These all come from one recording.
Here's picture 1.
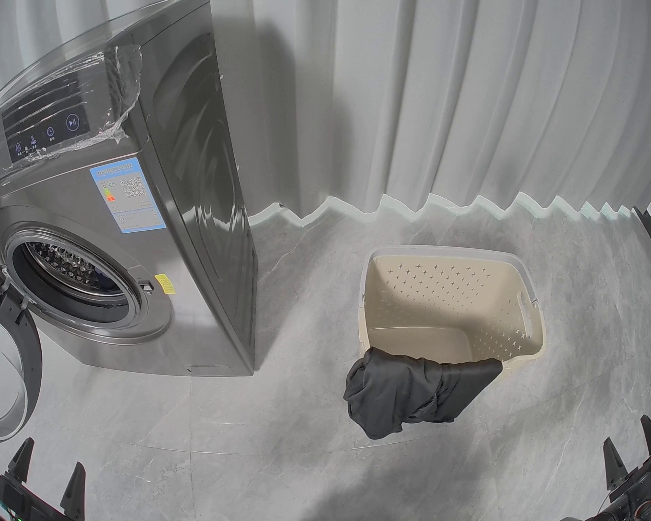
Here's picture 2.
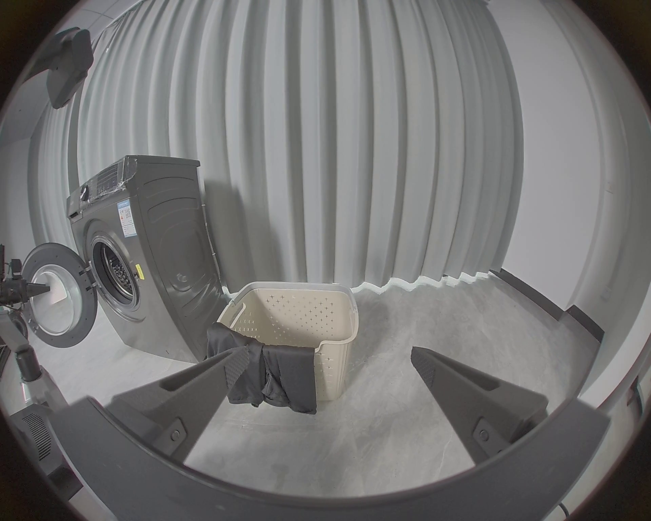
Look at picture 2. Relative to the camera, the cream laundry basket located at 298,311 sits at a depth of 65.1 cm.
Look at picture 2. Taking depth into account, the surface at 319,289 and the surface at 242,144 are 80.3 cm apart.
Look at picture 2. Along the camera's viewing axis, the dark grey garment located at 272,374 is 40.0 cm out.
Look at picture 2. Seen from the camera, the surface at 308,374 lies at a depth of 39.4 cm.
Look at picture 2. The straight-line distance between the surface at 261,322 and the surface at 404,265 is 97.3 cm.
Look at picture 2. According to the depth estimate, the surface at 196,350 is 59.0 cm from the camera.
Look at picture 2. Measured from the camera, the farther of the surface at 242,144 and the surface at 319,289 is the surface at 242,144.
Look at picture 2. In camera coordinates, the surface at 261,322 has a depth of 65.1 cm.
